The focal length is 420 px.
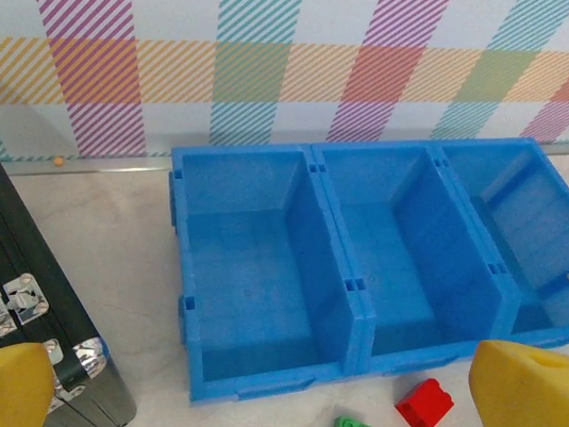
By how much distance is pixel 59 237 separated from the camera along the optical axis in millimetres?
466

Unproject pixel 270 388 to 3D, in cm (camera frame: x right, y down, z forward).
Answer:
(-1.3, 15.8, 38.1)

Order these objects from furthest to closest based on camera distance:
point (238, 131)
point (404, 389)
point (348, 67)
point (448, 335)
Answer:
point (238, 131)
point (348, 67)
point (448, 335)
point (404, 389)

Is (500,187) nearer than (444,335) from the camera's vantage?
No

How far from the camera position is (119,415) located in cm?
32.4

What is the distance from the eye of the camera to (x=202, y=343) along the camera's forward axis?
0.432 m

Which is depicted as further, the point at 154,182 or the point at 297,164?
the point at 154,182

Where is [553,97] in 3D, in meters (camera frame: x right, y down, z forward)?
(0.416, -0.180, 0.667)

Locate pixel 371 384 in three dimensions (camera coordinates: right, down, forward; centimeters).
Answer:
(9.1, 18.0, 44.8)

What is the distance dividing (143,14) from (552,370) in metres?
0.448

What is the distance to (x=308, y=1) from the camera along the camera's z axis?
1.447 feet

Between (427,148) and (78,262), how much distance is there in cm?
42.3

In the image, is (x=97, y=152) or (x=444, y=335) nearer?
(x=444, y=335)

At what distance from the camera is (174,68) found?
1.551 feet

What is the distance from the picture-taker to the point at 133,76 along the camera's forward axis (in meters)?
0.468

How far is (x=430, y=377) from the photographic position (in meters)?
0.466

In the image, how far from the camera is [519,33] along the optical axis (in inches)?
21.38

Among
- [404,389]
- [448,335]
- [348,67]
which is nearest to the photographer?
[404,389]

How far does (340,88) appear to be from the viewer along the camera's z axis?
0.556m

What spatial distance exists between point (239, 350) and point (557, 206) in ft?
1.355

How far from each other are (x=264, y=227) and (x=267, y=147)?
116 millimetres

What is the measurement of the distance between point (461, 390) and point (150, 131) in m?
0.482

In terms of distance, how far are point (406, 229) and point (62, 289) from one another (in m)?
0.432
